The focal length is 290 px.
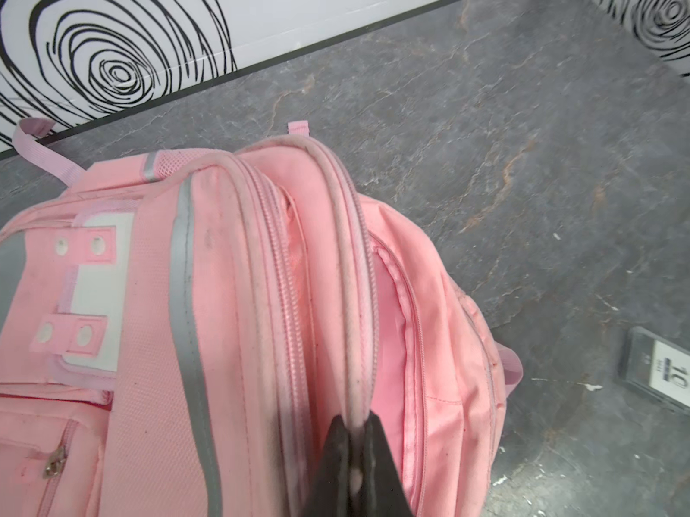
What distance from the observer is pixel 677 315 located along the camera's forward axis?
29.0cm

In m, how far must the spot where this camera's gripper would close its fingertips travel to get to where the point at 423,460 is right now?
0.083

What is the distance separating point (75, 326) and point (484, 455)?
24.6cm

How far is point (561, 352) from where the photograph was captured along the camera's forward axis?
0.916 ft

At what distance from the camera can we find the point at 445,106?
394 mm

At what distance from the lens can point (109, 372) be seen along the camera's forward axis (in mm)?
168

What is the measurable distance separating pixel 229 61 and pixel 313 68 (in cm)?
12.7

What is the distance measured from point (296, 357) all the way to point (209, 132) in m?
0.378

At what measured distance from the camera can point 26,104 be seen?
0.377 metres

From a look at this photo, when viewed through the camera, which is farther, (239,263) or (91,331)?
(91,331)

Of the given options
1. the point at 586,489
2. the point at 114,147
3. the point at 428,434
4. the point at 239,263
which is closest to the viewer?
the point at 239,263

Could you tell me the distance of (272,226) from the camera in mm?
97

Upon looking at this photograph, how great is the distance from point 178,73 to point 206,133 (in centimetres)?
12.0

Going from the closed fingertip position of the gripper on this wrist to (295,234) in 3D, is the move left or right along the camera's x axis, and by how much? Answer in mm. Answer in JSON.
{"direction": "left", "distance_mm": 20}

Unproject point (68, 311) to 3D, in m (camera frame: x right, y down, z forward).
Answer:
(-0.165, 0.030, 0.180)

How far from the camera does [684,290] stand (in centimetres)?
29.9

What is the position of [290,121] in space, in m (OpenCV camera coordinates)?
(-0.070, -0.167, 0.385)

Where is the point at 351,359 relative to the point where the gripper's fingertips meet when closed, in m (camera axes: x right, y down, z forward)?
(-0.001, -0.026, -0.012)

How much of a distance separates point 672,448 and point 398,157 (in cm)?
38.3

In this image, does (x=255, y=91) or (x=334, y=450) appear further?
(x=255, y=91)

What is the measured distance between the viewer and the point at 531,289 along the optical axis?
0.302 metres

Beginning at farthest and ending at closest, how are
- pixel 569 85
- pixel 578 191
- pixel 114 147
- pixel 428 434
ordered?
pixel 569 85
pixel 114 147
pixel 578 191
pixel 428 434

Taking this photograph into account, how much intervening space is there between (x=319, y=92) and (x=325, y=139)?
0.253ft

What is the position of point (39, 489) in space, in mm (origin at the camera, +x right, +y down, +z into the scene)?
(-173, 123, 169)

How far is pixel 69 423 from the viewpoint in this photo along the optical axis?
171 millimetres

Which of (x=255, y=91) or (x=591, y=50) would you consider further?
(x=591, y=50)

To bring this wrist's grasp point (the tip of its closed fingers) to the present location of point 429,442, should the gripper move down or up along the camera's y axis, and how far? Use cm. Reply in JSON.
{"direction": "down", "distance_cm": 3.9}
